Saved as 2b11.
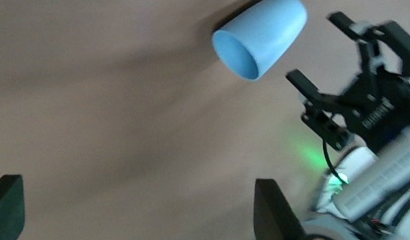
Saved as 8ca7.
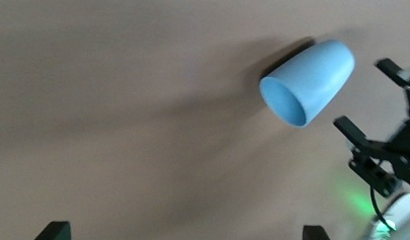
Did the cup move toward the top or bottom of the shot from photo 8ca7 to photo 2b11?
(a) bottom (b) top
b
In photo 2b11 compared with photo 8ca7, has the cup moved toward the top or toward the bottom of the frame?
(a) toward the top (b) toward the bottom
a
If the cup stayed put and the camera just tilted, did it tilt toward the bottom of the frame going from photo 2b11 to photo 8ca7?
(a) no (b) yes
a
